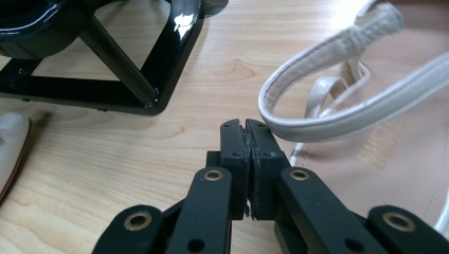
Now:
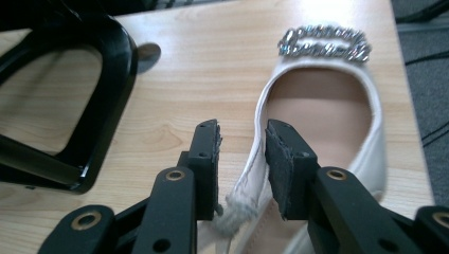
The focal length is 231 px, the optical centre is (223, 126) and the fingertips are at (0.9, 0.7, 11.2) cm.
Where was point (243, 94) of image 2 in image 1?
[317, 34]
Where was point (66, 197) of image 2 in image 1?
[138, 118]
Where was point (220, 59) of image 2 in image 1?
[292, 4]
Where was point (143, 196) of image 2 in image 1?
[217, 118]
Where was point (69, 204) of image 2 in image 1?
[142, 124]
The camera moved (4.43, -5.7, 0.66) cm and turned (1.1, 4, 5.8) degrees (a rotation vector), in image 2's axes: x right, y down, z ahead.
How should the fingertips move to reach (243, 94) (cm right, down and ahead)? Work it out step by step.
In image 1: (317, 34)
Lens distortion: small
With the camera's turn undone = (317, 34) rotated by (-1.1, -4, -5.8) degrees = (289, 33)
Disparity in y = 33 - 94 = -61 px
Pixels from centre = 33 - 126 = -93 px
Depth = (focal length × move down - pixels from centre × move ahead) / disparity = (231 × (-5.7) - (-93) × 0.66) / (-61) = (-1316.7 - (-61.38)) / (-61) = -1255.32 / (-61) = 20.6 cm
Right of the camera = (x - centre x) × depth / focal length = (243 - 223) × 20.6 / 231 = 1.8 cm
Down from the camera = (y - centre y) × depth / focal length = (94 - 126) × 20.6 / 231 = -2.9 cm
Offset = (right, down, depth) - fingertips = (1.8, -2.9, 20.6) - (0.9, 0.7, 11.2) = (0.9, -3.6, 9.4) cm
If I closed now, would that point be between the fingertips? no
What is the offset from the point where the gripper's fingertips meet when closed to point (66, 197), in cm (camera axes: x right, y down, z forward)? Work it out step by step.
In image 1: (138, 118)
Lens distortion: small
With the camera's turn undone = (138, 118) rotated by (-1.1, -4, -5.8) degrees = (119, 132)
Disparity in y = 132 - 197 = -65 px
Pixels from centre = 132 - 126 = 6 px
Depth = (focal length × move down - pixels from centre × move ahead) / disparity = (231 × (-5.7) - 6 × 0.66) / (-65) = (-1316.7 - 3.96) / (-65) = -1320.66 / (-65) = 20.3 cm
Right of the camera ≈ -14.0 cm
Down from the camera ≈ 6.3 cm
Offset = (right, down, depth) - fingertips = (-14.0, 6.3, 20.3) - (0.9, 0.7, 11.2) = (-14.9, 5.6, 9.1) cm
If I closed now, would that point be between the fingertips? no
